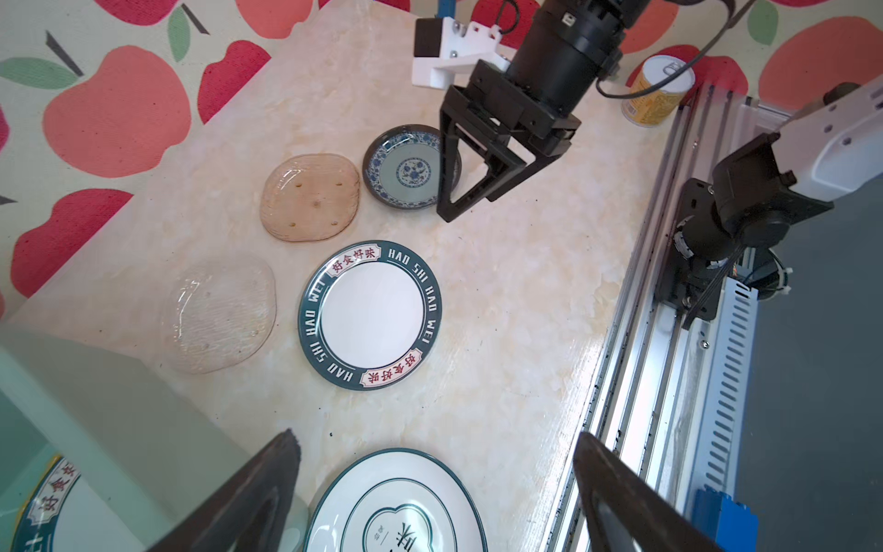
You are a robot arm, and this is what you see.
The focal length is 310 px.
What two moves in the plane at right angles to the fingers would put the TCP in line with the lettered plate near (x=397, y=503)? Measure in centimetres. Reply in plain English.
Needs 3.7 centimeters to the left and 26.4 centimeters down to point at the lettered plate near (x=397, y=503).

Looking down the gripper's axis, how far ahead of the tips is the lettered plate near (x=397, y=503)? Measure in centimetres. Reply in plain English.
Around 12.8 centimeters to go.

